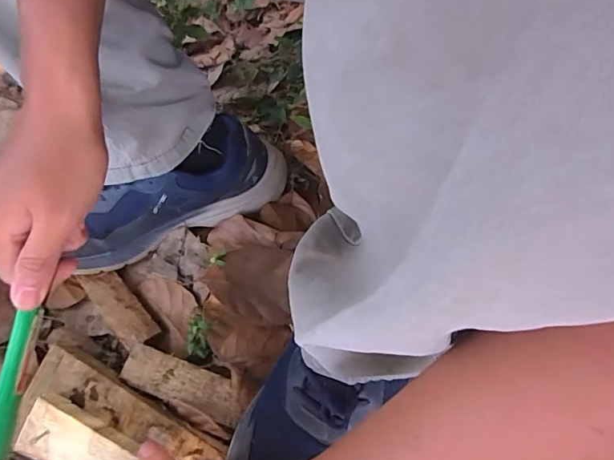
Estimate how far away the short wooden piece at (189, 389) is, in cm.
42.5
